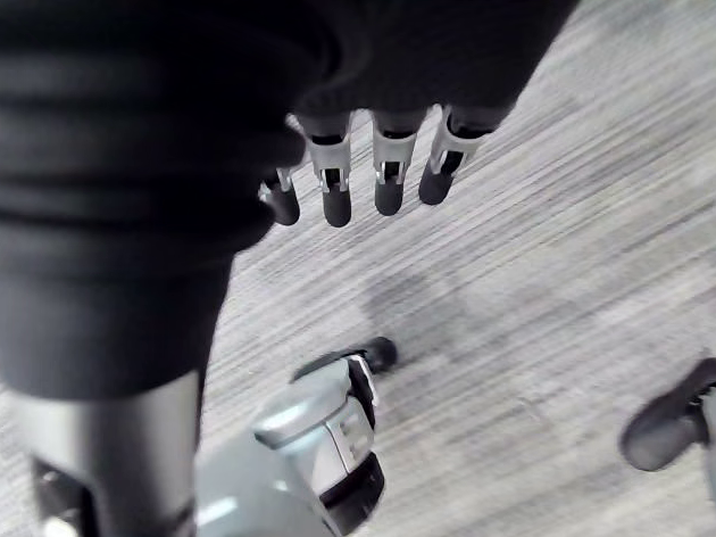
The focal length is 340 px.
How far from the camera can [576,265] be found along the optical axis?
0.556m

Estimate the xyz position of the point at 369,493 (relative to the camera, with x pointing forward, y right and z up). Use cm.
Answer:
(29.0, 1.1, -19.4)

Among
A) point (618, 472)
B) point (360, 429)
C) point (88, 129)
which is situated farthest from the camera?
point (618, 472)

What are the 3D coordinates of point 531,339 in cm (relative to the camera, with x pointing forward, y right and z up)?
(55.8, 28.0, -11.4)

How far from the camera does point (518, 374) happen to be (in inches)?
21.97

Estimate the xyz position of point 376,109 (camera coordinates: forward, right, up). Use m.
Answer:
(0.091, 0.005, 0.041)

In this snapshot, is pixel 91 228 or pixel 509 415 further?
pixel 509 415

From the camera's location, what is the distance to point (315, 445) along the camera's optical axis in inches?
10.22

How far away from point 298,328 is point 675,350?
60.2cm

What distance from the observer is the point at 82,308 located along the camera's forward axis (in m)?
0.046

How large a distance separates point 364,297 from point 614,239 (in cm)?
40.5

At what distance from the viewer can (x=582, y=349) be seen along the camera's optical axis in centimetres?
55.0

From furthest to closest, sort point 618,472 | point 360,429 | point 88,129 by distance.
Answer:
point 618,472 → point 360,429 → point 88,129

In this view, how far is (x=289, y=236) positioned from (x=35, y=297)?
55.8cm

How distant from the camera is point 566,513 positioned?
547mm

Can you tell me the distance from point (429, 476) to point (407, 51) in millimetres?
644

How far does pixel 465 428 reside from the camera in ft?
1.851

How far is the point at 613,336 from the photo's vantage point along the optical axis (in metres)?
0.547

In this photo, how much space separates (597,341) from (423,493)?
0.376 meters

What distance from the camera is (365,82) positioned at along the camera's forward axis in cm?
7.6

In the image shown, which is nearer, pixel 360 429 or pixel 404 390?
pixel 360 429

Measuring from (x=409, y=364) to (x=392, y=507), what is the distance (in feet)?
0.814

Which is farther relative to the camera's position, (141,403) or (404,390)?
(404,390)
